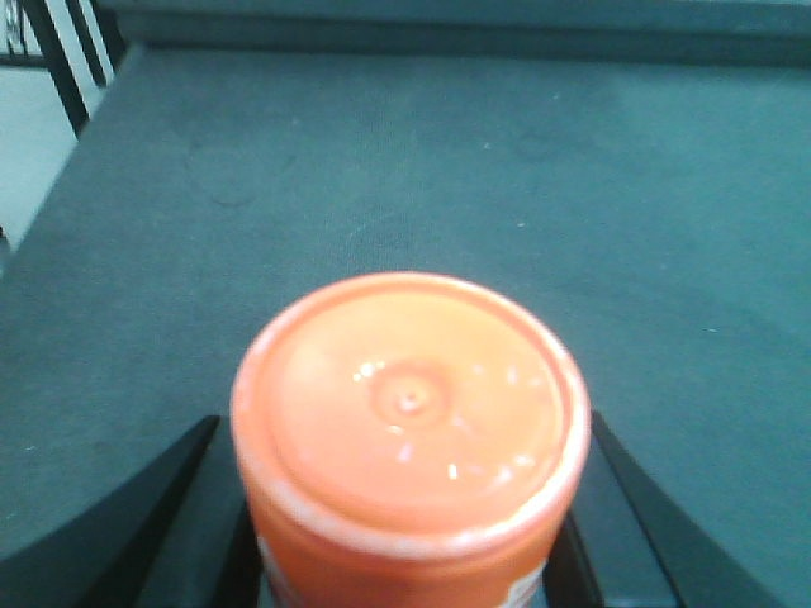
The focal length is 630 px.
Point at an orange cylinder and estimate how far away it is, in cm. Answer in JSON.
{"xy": [409, 411], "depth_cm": 8.5}
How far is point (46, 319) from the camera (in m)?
0.476
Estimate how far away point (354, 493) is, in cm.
7.7
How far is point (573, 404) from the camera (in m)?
0.088
